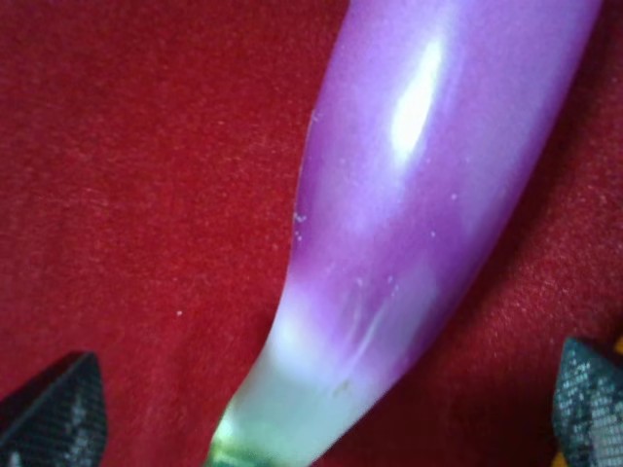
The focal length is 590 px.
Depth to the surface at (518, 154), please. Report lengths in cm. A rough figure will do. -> 12 centimetres
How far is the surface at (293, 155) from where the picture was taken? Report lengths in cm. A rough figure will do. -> 17 centimetres
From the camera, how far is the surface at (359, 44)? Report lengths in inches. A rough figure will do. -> 5 inches
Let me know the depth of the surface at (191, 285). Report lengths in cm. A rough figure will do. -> 18 centimetres
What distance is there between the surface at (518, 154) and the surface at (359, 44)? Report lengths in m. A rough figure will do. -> 0.04 metres
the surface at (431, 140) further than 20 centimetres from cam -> nope
